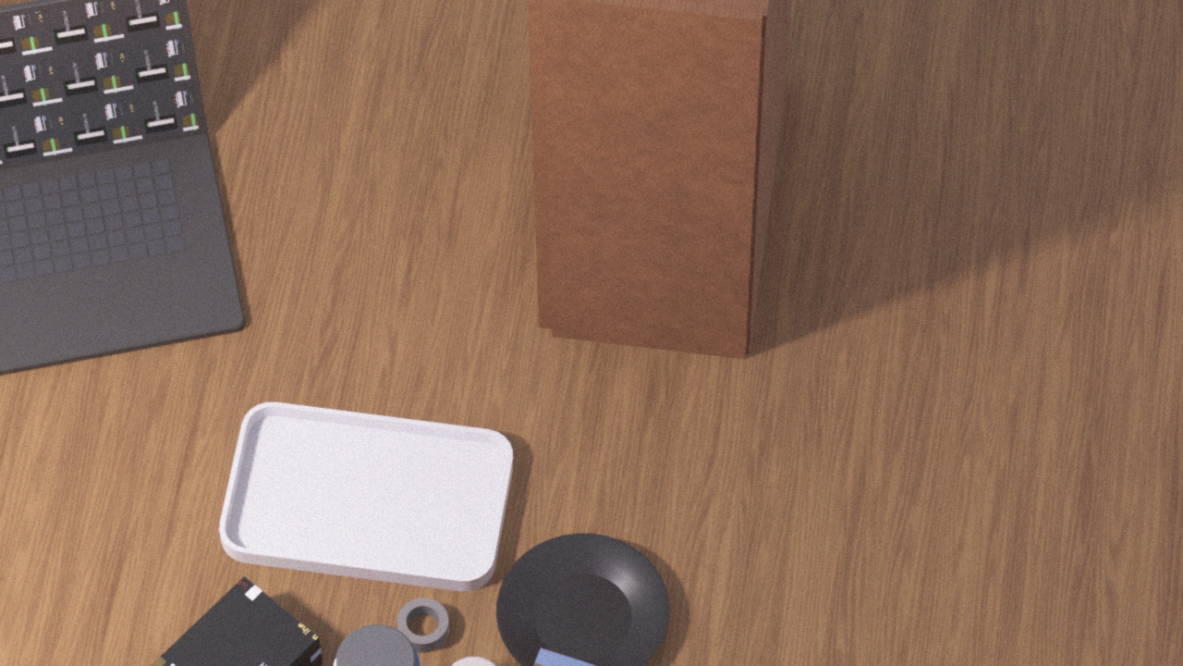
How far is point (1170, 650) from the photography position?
13.052ft

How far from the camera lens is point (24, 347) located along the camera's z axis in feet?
13.597

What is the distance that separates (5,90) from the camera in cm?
417.1

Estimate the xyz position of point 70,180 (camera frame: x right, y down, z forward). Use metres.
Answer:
(-0.529, -0.154, 4.243)

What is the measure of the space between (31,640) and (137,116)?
0.573 m

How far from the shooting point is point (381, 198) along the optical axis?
4.246 metres

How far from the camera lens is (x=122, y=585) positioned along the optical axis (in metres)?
4.021

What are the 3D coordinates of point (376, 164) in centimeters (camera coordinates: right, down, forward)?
(-22.0, -17.2, 426.7)

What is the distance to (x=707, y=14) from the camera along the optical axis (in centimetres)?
365.0

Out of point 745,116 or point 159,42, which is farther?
point 159,42

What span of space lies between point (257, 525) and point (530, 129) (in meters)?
0.530

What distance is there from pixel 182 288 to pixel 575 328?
0.397 meters

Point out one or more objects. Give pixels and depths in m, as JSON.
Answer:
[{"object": "tray", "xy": [367, 496], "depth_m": 4.066}]

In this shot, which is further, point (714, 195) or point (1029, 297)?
point (1029, 297)

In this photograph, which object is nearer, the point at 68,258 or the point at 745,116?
the point at 745,116

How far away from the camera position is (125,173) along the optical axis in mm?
4248

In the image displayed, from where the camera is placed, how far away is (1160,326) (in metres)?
4.162

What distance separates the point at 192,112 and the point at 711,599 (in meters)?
0.747
